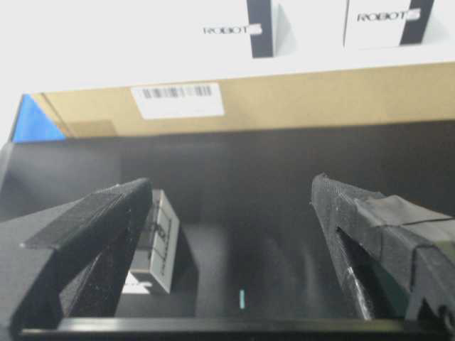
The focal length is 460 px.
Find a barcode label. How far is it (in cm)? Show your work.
Pixel: (188, 99)
Edge pixels: (136, 103), (221, 99)
Size in pixels = √((221 − 136)² + (103 − 99)²) = 85 px
Physical size ≈ 6.9 cm
Depth = focal length × physical size ÷ size in pixels = 460 × 6.9 ÷ 85 = 37.3 cm
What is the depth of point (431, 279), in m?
0.09
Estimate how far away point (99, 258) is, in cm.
12.6
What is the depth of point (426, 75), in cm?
34.2
